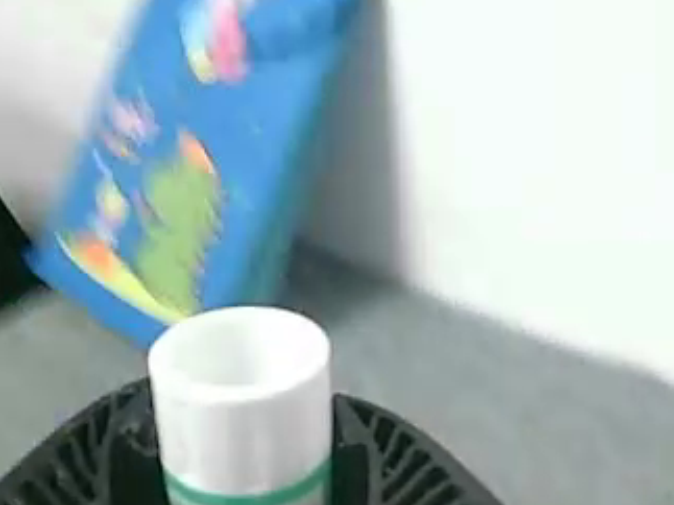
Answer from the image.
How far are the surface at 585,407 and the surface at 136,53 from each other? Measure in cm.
Estimated: 38.8 centimeters.
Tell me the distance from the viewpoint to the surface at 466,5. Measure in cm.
52.3 centimeters, roughly.
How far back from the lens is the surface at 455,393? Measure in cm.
It's 54.1 centimeters away.
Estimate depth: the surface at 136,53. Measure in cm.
Somewhere near 66.5 centimeters.
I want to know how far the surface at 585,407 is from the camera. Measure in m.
0.515 meters, roughly.
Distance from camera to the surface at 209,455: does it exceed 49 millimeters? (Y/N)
Y
